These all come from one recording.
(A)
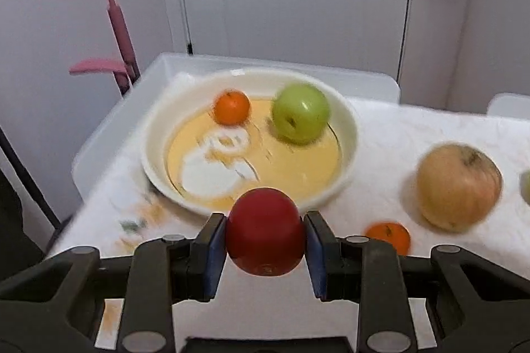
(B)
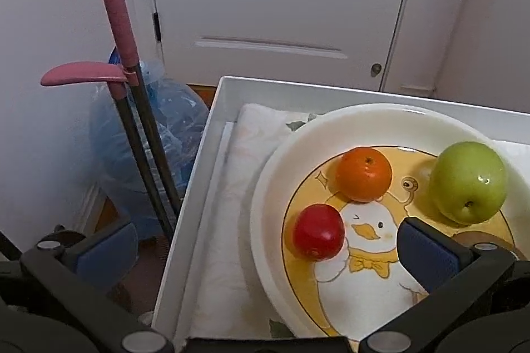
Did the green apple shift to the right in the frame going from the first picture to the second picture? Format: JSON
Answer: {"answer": "yes"}
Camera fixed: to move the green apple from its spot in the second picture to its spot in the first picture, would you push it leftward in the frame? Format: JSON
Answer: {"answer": "yes"}
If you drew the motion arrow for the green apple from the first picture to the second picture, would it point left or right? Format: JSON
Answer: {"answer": "right"}
